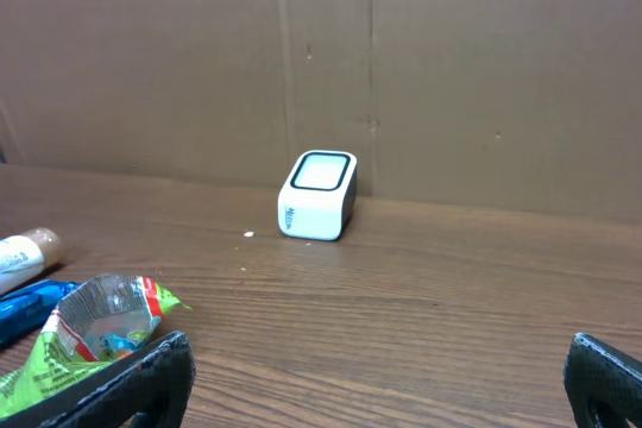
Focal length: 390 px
the blue packet seen at (27, 304) axial distance ahead of gripper ... 210 mm
the blue packet seen at (27, 304) lateral side vs the fingertips ... Left
the green packet seen at (104, 320) horizontal side vs hand ... Left
